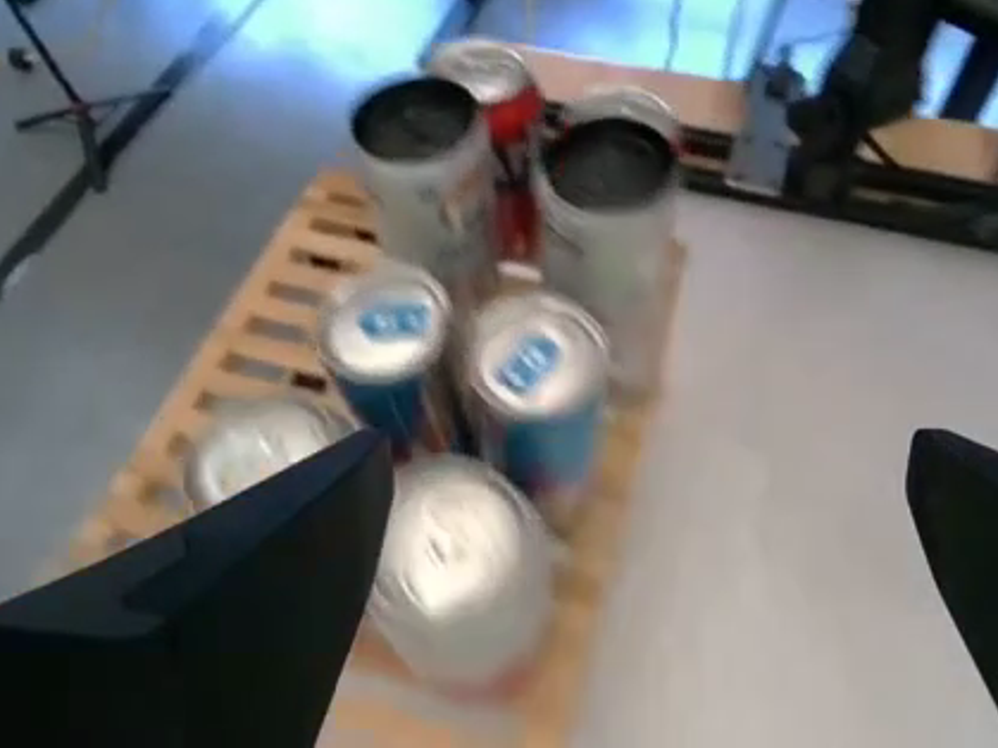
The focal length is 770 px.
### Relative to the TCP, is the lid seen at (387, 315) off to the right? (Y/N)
N

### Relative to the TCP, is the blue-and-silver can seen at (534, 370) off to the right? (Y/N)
N

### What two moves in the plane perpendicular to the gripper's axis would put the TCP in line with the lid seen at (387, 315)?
7.9 centimetres to the left, 3.8 centimetres down

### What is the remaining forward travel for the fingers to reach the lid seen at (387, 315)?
17.3 centimetres

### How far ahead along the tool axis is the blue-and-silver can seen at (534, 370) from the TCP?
15.5 centimetres

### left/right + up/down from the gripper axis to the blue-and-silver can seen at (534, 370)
2.4 centimetres to the left, 5.2 centimetres down

